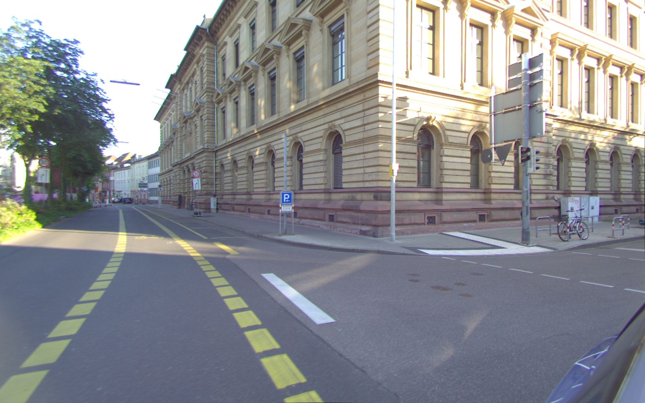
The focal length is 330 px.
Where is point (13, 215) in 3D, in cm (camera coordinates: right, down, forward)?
(-1258, 71, 1379)

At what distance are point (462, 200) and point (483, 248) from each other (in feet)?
14.0

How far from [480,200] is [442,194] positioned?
1998mm

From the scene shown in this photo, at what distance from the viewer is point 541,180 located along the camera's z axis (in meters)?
16.9

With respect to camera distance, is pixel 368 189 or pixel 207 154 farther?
pixel 207 154

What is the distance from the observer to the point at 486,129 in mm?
14955

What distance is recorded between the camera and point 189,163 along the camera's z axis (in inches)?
1480

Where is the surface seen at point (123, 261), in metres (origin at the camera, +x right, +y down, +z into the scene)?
(-4.64, 1.47, 7.95)

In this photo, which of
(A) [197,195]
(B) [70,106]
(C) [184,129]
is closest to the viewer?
(B) [70,106]

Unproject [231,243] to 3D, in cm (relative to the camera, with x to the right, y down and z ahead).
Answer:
(-297, 153, 1144)

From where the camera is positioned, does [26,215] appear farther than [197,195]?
No

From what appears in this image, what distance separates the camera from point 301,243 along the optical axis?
11.4 metres

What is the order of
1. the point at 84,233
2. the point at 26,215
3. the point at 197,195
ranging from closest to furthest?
the point at 84,233, the point at 26,215, the point at 197,195

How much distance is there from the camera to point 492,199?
1524 cm

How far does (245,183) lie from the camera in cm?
2455

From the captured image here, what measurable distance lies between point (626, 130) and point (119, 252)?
94.9ft

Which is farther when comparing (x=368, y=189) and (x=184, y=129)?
(x=184, y=129)

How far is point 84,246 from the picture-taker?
10.3 meters

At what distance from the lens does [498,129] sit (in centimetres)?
1261

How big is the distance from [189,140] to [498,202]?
105 ft

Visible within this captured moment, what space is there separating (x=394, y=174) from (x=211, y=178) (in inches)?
913

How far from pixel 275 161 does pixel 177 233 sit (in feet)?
24.9

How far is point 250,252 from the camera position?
950 cm
